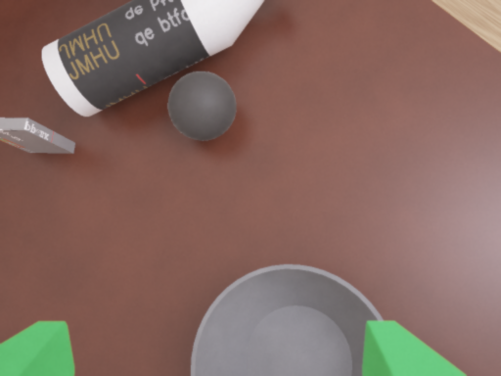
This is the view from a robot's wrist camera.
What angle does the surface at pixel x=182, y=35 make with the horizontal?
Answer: around 53°
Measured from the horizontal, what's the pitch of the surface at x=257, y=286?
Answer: around 61°
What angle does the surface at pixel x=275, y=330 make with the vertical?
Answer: around 90°
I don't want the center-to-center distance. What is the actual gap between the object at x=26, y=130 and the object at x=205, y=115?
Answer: around 11 centimeters
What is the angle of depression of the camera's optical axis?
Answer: around 72°
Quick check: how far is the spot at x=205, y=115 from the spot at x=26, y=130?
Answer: around 15 centimeters
